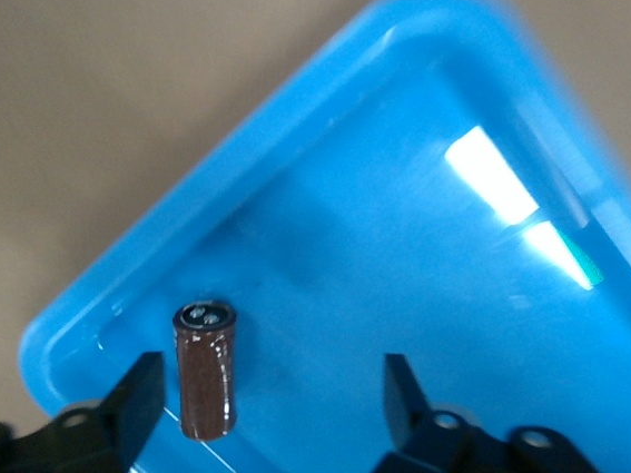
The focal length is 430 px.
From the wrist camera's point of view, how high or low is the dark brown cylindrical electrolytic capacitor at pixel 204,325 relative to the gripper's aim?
12 millimeters up

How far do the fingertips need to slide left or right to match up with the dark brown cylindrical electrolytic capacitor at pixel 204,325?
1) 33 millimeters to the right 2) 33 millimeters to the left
2

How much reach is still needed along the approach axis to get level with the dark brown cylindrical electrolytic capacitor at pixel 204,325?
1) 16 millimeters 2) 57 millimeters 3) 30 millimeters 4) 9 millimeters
3

